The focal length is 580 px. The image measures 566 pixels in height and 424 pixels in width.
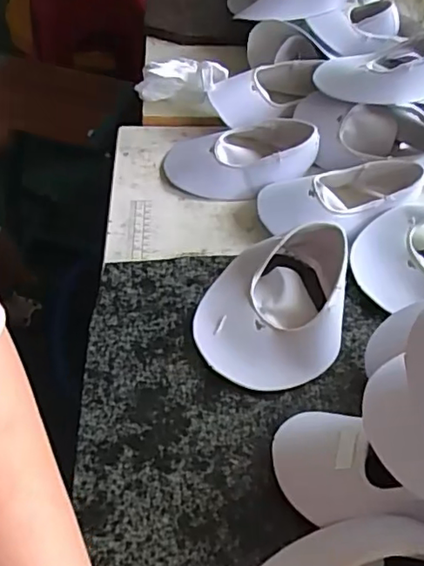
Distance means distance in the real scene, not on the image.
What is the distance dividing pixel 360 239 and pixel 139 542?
35.7 cm

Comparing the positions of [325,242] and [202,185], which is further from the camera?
[202,185]

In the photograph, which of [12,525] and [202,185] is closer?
[12,525]

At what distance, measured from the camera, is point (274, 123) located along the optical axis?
2.355 ft

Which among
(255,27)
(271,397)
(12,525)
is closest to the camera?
(12,525)

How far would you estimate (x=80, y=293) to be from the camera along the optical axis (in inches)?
53.79

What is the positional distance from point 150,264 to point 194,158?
17.3 centimetres

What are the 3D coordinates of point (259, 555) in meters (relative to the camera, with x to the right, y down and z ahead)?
(0.036, 0.198, 0.449)

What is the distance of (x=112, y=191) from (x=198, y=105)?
18.0 centimetres

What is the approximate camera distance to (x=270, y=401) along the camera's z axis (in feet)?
1.721

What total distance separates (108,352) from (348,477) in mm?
236

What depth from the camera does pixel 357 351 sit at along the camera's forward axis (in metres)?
0.556

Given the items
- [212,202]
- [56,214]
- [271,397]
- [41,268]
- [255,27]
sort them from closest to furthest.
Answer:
[271,397], [212,202], [255,27], [41,268], [56,214]

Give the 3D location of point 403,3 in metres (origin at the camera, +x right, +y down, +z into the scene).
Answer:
(0.278, -0.405, 0.789)

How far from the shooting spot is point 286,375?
1.728ft

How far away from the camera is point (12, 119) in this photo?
3.717 feet

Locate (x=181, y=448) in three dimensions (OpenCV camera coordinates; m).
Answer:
(-0.024, 0.135, 0.497)

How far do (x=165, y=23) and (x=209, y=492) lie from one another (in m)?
0.677

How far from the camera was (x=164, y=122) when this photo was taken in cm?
77.4

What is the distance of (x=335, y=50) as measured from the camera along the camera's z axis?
777 millimetres

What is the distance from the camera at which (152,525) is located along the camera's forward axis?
462 mm

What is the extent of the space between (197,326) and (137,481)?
148 mm

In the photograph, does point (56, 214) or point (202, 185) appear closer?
point (202, 185)
